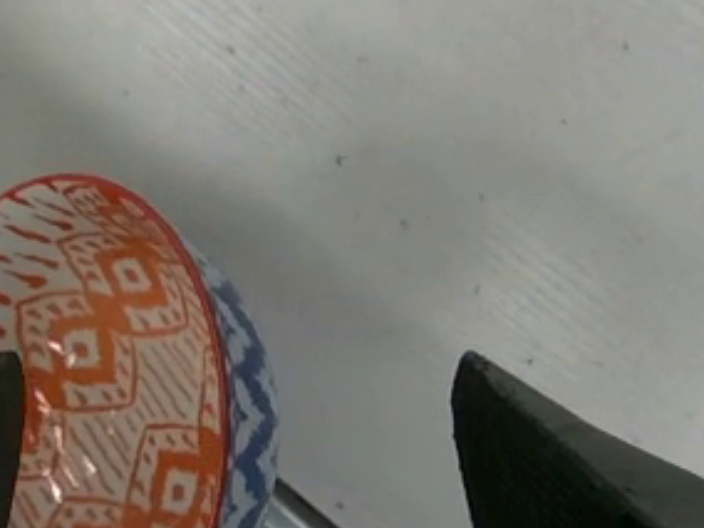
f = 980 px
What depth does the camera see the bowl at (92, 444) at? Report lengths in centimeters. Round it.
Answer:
It's about 24 centimeters away.
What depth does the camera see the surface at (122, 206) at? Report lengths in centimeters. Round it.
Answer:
It's about 21 centimeters away.
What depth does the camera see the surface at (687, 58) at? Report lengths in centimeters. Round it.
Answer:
It's about 31 centimeters away.
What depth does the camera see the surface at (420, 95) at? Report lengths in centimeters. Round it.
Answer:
It's about 34 centimeters away.
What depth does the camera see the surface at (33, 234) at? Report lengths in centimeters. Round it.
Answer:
It's about 23 centimeters away.
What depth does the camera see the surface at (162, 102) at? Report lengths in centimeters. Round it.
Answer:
It's about 36 centimeters away.
